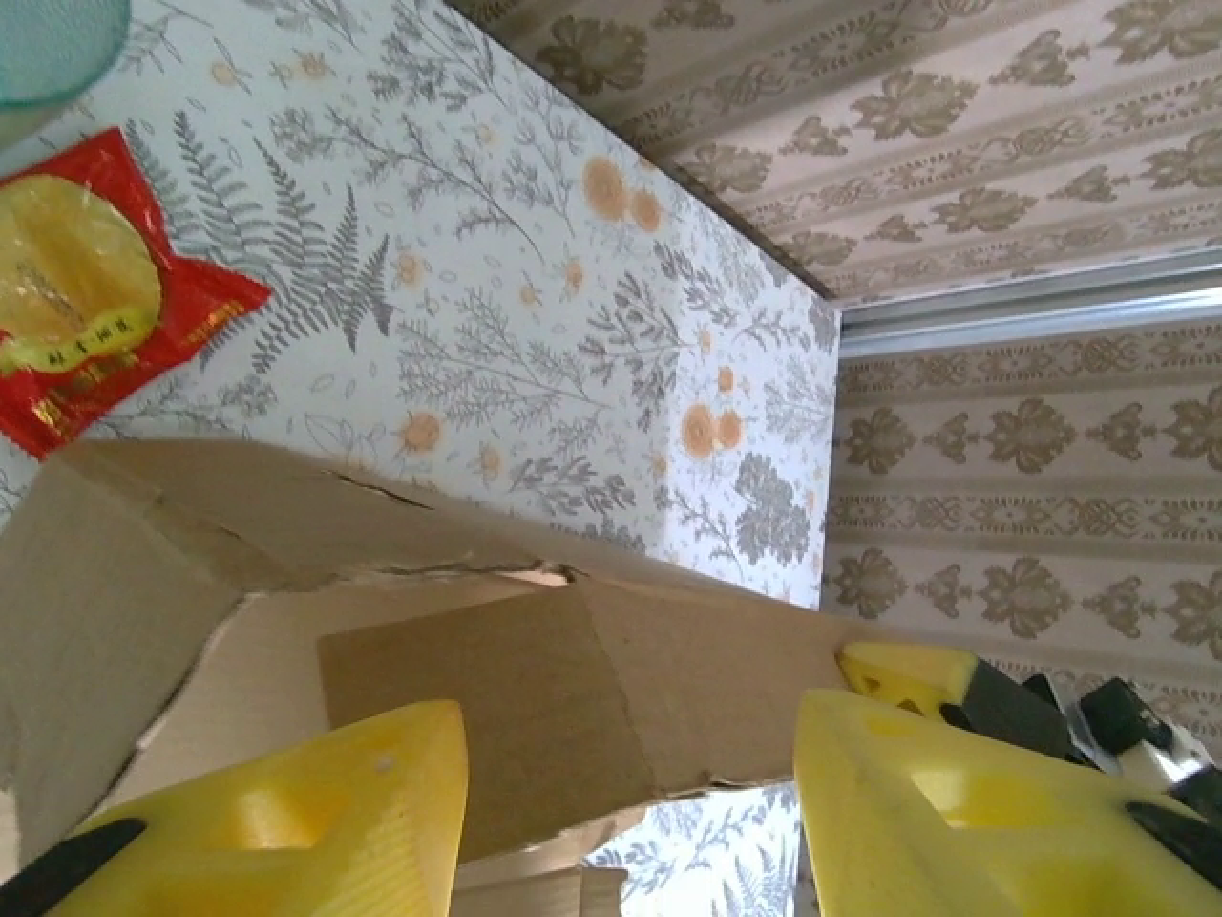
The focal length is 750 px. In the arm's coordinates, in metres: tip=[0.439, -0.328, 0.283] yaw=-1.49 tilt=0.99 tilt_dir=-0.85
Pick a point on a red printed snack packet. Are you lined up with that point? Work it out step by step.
Red printed snack packet: pixel (104, 310)
Going straight down, the gripper lands at: (403, 679)
Offset right in the image ≈ 0.002 m
Offset up in the image ≈ 0.099 m
Image right, in the arm's axes = (cos(yaw), sin(yaw)) = (cos(-1.49), sin(-1.49)) = (0.081, -0.997)
Image up, in the arm's axes = (-sin(yaw), cos(yaw)) = (0.997, 0.081)
Move = offset right × image right + offset up × image up = 0.002 × (0.081, -0.997) + 0.099 × (0.997, 0.081) = (0.099, 0.006) m
Goal = tip + move = (0.439, -0.328) + (0.099, 0.006) = (0.538, -0.322) m
Distance to move = √(0.099² + 0.006²) = 0.099 m
Lined up (within 0.02 m)? 0.099 ≥ 0.02, so no
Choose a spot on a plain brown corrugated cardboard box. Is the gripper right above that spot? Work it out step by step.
Plain brown corrugated cardboard box: pixel (694, 679)
Going straight down, the gripper lands at: (403, 679)
Offset right in the image ≈ 0.060 m
Offset up in the image ≈ -0.008 m
Image right, in the arm's axes = (cos(yaw), sin(yaw)) = (cos(-1.49), sin(-1.49)) = (0.081, -0.997)
Image up, in the arm's axes = (-sin(yaw), cos(yaw)) = (0.997, 0.081)
Move = offset right × image right + offset up × image up = 0.060 × (0.081, -0.997) + (-0.008) × (0.997, 0.081) = (-0.003, -0.060) m
Goal = tip + move = (0.439, -0.328) + (-0.003, -0.060) = (0.436, -0.388) m
Distance to move = √((-0.003)² + (-0.060)²) = 0.060 m
Lined up (within 0.02 m)? 0.060 ≥ 0.02, so no
